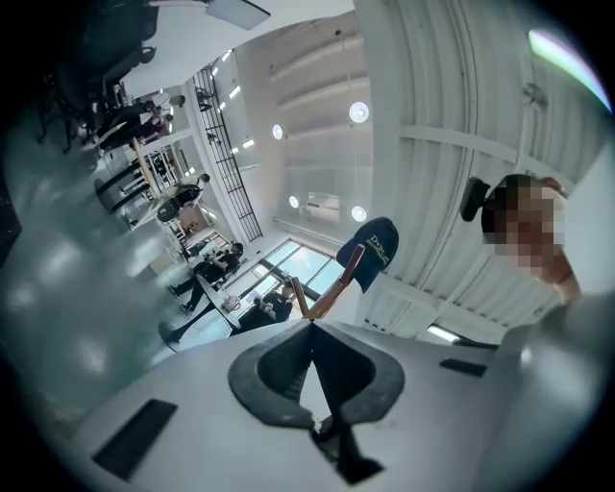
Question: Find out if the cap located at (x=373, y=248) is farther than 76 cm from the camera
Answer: no

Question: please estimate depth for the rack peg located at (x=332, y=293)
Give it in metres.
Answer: 0.315 m

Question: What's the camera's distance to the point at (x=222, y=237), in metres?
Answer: 7.111 m

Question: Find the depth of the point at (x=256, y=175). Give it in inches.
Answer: 229.5 in

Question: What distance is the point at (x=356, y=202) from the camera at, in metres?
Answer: 4.919 m

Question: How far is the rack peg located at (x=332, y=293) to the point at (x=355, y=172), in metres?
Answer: 5.034 m

